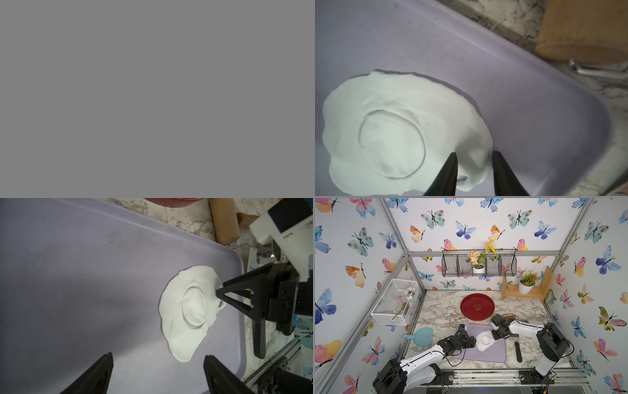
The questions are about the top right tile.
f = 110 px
(1) How far in front of the tool tip does the round dumpling wrapper at <391, 143> sit along the approach axis, ignoring sideways offset? Give it in centimetres. Roughly is fine. Say it as you would aloud.
Solution: One centimetre
(2) Relative to where the hand is now, is the round dumpling wrapper at <391, 143> left or right?
Solution: Left
